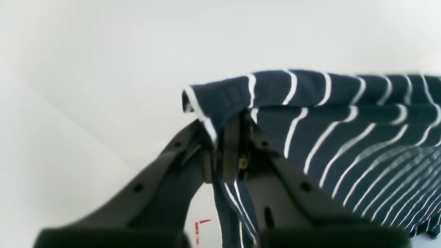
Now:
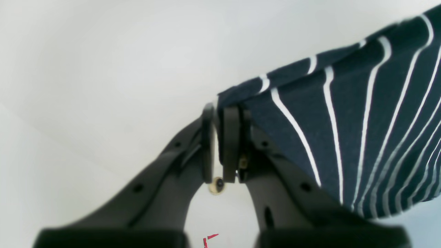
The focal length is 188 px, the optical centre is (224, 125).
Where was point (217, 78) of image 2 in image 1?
[230, 68]
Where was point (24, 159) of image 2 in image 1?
[30, 126]
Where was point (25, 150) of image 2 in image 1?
[31, 117]
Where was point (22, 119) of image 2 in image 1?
[31, 85]
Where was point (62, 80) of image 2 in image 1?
[77, 50]
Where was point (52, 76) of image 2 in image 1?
[67, 45]
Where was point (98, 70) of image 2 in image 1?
[113, 45]
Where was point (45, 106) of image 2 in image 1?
[56, 75]
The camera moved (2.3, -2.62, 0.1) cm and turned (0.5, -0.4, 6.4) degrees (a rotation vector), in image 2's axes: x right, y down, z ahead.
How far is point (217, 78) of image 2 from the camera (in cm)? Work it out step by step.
Match in image 1: (230, 68)
Lens distortion: small
With the camera's turn undone = (230, 68) rotated by (-0.5, 0.4, -6.4) degrees = (225, 69)
Parallax in y = 69 − 78 = -9 px, too small to triangulate
Depth ≈ 53.9 cm
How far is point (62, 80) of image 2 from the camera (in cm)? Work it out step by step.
Match in image 1: (77, 50)
Lens distortion: small
With the camera's turn undone = (77, 50) rotated by (-0.5, 0.4, -6.4) degrees = (72, 69)
Parallax in y = 69 − 80 = -11 px
Pixels from centre = 69 − 125 = -56 px
Depth = (focal length × move down − pixels from centre × move ahead) ÷ parallax = (188 × (-2.62) − (-56) × 0.1) ÷ (-11) = (-492.56 − (-5.6)) ÷ (-11) = -486.96 ÷ (-11) = 44.3 cm
